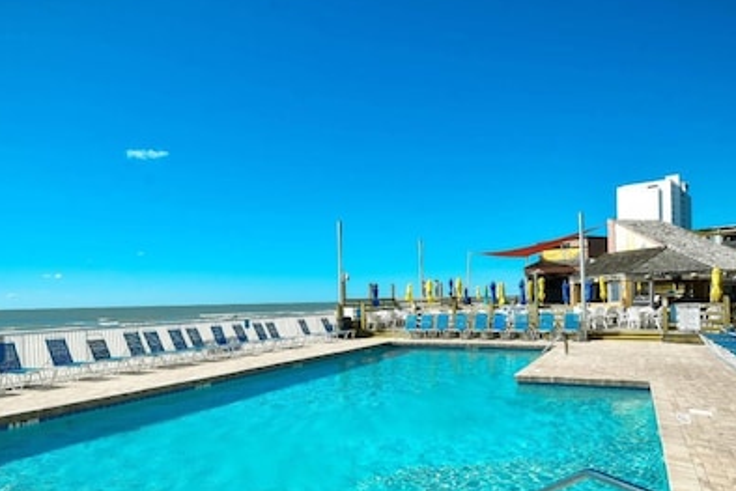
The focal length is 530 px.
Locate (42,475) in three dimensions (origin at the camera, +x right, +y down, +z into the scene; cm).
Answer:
(-389, 274, 572)

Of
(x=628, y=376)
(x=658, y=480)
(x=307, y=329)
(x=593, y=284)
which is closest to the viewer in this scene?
(x=658, y=480)

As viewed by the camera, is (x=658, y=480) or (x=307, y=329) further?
(x=307, y=329)

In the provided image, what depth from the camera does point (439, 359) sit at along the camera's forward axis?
15448 millimetres

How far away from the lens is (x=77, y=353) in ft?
45.1

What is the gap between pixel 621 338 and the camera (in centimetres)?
1682

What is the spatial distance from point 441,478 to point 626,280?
18.1m

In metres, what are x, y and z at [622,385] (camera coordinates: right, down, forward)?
(4.59, 2.61, 9.91)

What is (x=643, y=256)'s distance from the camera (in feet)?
64.5

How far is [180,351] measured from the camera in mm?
13202

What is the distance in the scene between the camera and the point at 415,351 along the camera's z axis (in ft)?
56.3

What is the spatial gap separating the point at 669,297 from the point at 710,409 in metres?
19.2

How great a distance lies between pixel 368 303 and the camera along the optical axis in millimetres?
21534

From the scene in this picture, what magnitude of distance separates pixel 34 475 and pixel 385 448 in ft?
14.5

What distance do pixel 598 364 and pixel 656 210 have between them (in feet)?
212

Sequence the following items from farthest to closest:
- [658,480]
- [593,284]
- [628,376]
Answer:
[593,284] > [628,376] > [658,480]

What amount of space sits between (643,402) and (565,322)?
27.3 ft

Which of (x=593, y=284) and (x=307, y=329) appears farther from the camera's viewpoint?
(x=593, y=284)

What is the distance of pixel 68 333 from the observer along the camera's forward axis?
14.1m

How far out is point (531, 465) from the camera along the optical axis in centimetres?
631

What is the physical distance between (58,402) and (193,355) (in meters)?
6.43

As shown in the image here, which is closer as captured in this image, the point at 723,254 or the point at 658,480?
the point at 658,480

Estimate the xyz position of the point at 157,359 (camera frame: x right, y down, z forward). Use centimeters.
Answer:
(-563, 308, 1341)
